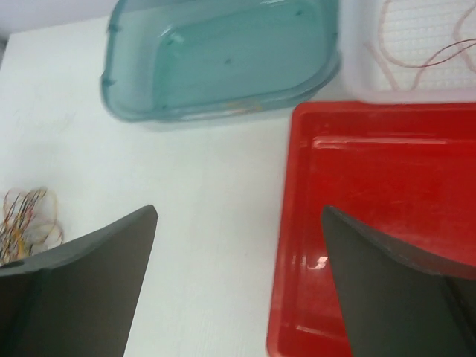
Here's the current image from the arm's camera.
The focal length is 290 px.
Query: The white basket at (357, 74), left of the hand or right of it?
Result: Right.
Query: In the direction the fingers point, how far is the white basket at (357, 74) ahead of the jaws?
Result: 20.7 centimetres.
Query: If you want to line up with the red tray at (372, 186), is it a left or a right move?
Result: Right.
